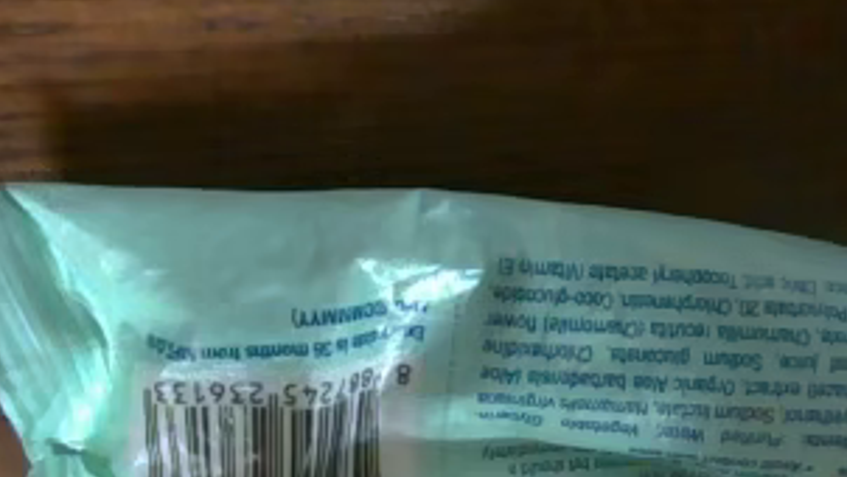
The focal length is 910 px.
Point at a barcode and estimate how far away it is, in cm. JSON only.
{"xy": [265, 461], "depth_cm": 8.5}
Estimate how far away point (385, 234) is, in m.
0.082
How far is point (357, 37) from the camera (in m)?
0.087
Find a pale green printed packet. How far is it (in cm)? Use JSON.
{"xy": [722, 444], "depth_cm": 9.0}
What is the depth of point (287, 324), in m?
0.081
